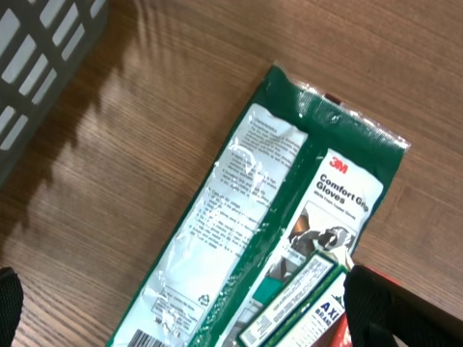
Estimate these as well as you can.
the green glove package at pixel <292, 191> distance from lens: 24.0 centimetres
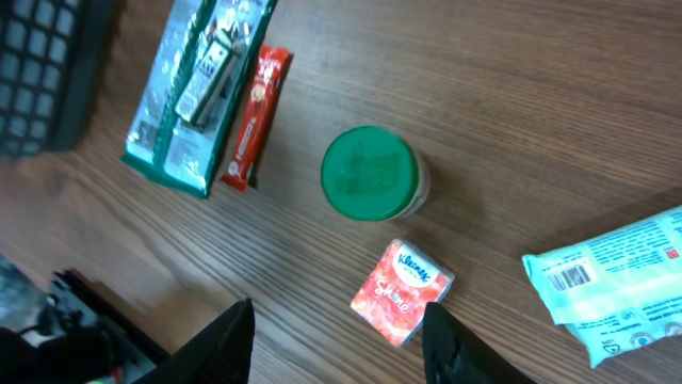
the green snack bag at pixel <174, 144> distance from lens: 40.0 centimetres
